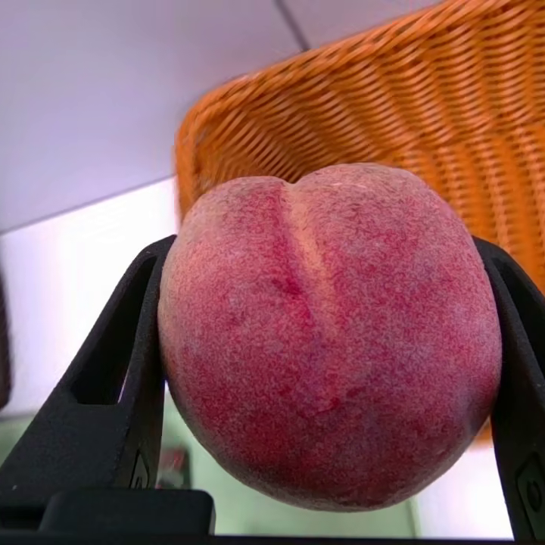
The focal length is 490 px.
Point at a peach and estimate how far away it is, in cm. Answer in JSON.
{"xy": [329, 324], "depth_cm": 7.9}
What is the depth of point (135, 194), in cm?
39.7
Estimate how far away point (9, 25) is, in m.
0.219
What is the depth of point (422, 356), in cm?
7.9
